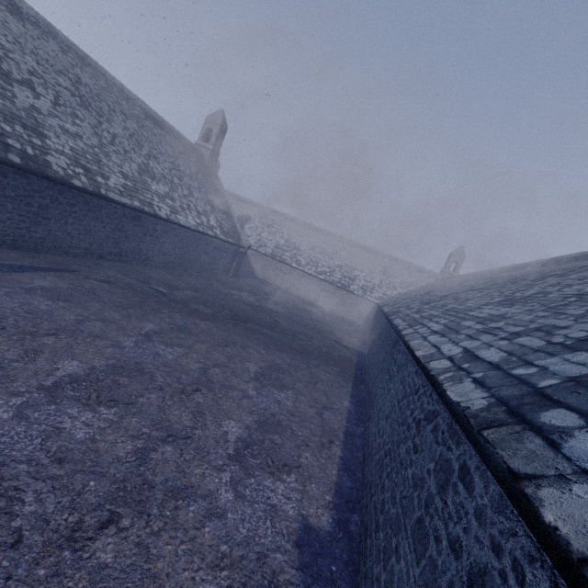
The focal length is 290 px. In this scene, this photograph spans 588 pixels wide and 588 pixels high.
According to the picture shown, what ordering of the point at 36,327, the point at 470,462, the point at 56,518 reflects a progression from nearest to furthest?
the point at 470,462
the point at 56,518
the point at 36,327

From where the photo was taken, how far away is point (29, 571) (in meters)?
2.69

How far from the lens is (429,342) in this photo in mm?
5961

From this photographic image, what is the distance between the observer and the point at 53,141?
11.0 m

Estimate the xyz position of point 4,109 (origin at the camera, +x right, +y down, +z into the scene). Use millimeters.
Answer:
(-9443, -6001, 9578)

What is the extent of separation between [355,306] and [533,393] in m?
30.3

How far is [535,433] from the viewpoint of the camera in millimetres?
2133

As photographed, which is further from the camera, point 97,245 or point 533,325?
point 97,245

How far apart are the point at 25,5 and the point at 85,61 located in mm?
2767

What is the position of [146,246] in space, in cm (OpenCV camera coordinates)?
(-795, -255, 1586)

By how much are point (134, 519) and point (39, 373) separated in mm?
3296

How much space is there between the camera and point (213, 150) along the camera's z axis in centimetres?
2586

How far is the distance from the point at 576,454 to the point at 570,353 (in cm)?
199

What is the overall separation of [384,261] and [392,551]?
36.0m

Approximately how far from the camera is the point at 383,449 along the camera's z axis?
5441 millimetres

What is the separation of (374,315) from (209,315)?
64.4 feet

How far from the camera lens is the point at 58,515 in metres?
3.20

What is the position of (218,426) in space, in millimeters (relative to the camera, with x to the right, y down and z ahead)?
(-1480, 2593, 5742)

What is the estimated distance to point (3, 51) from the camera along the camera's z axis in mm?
10602

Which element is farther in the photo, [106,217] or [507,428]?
[106,217]

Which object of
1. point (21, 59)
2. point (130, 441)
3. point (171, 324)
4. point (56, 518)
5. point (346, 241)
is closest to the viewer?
point (56, 518)

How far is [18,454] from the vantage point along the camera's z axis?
3660mm

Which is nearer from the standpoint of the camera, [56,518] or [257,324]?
[56,518]
